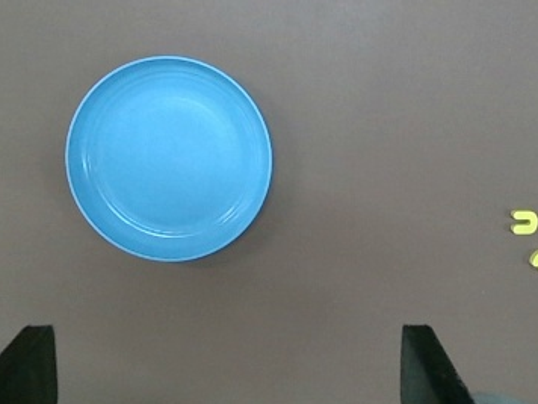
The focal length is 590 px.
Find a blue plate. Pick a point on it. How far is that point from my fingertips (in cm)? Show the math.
Where the fingertips would meet: pixel (230, 337), depth ≈ 16.4 cm
Blue plate: pixel (166, 153), depth ≈ 57.9 cm
Forward = object depth - fingertip depth = 57.9 - 16.4 = 41.5 cm
Right of the fingertips ≈ -8.9 cm
Down from the fingertips ≈ -2.5 cm
Straight-line distance = √(forward² + right² + down²) = √(41.5² + (-8.9)² + (-2.5)²) = 42.5 cm
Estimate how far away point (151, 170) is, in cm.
58.0
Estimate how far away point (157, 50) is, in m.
0.576
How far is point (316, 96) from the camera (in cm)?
57.6
